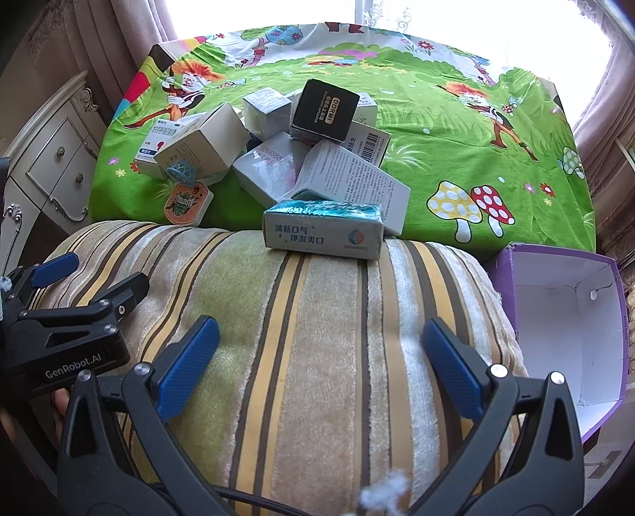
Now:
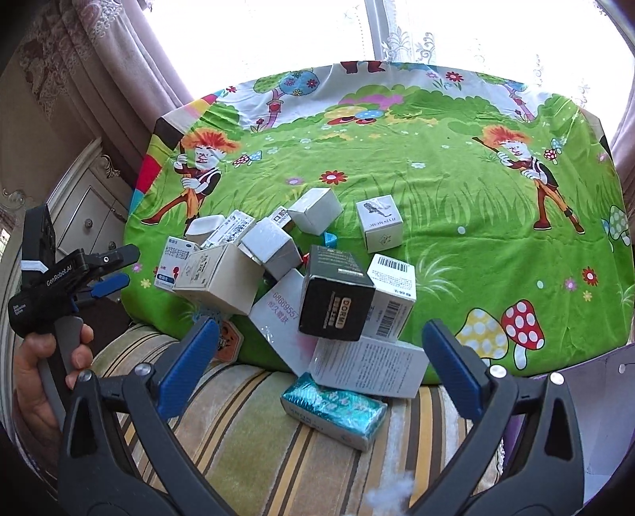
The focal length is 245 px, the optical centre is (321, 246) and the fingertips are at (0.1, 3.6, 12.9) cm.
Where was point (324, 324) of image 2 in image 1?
[315, 118]
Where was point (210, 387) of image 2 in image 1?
[176, 243]
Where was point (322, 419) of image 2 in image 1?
[317, 221]
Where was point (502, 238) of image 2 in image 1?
[462, 143]
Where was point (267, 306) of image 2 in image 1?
[252, 157]
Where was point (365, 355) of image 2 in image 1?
[352, 168]
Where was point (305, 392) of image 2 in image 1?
[294, 203]
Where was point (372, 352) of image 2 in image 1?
[358, 168]
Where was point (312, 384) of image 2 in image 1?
[299, 198]
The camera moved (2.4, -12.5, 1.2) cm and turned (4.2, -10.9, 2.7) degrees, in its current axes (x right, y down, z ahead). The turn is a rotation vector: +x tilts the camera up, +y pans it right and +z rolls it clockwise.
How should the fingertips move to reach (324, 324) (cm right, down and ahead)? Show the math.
Match in image 1: (315, 118)
Lens distortion: too large to triangulate
Depth ≈ 14.0 cm
Right of the camera = (x − centre x) × depth / focal length = (324 − 321) × 14.0 / 245 = 0.2 cm
Down from the camera = (y − centre y) × depth / focal length = (324 − 246) × 14.0 / 245 = 4.5 cm
Offset = (right, down, depth) − fingertips = (0.2, 4.5, 14.0) − (0.1, 3.6, 12.9) = (0.1, 0.9, 1.1) cm
Would the fingertips close on that exact spot? maybe
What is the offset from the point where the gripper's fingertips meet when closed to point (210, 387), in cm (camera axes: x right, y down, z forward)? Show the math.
Match in image 1: (176, 243)
Lens distortion: too large to triangulate
Depth ≈ 18.0 cm
Right of the camera ≈ -10.1 cm
Down from the camera ≈ 13.0 cm
Offset = (right, down, depth) − fingertips = (-10.1, 13.0, 18.0) − (0.1, 3.6, 12.9) = (-10.2, 9.4, 5.1) cm
Would the fingertips close on that exact spot? no
